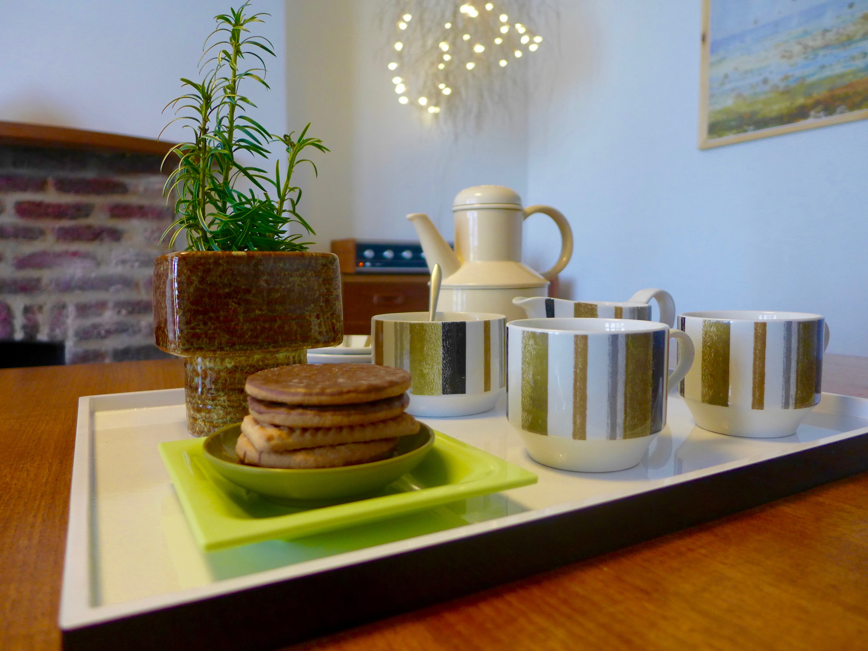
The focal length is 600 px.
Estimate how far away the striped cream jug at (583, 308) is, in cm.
47.8
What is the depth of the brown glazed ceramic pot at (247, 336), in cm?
38.1
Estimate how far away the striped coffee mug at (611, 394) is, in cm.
32.6
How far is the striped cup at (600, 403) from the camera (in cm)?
32.6
